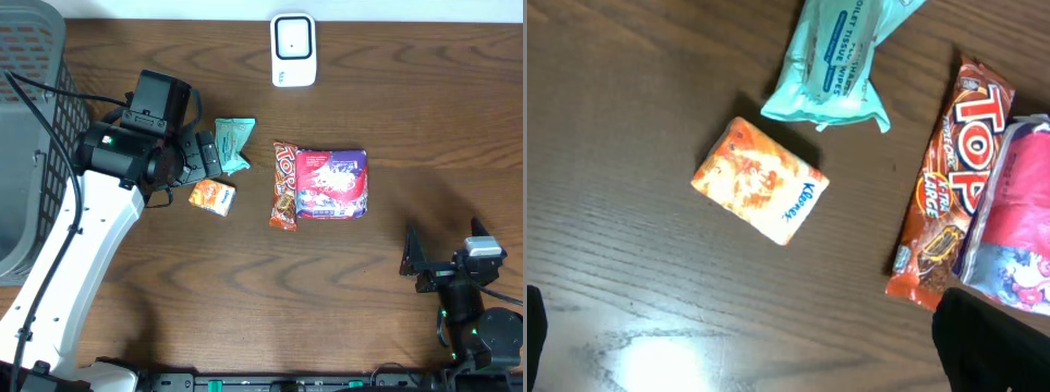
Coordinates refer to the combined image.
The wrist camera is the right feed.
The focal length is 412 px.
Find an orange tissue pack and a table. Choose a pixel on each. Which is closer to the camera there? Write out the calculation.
Orange tissue pack: at (760, 181), depth: about 25.7 cm
Table: at (656, 362), depth: about 29.1 cm
Comparison: 25.7 < 29.1
Closer to the camera: orange tissue pack
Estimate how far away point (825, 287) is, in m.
0.301
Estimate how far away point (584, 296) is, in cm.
28.1
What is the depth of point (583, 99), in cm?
27.0
